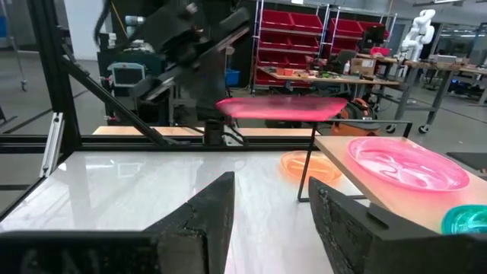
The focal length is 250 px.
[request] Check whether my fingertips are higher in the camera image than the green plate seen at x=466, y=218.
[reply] Yes
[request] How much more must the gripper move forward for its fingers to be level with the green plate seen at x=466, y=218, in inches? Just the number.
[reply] 3.7
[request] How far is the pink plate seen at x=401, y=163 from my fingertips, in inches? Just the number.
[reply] 13.0
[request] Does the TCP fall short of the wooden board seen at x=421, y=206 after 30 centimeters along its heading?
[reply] No
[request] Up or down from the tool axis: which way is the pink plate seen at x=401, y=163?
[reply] down
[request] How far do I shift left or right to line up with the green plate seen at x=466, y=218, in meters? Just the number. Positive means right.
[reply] 0.198
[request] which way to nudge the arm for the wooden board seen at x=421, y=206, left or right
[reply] right
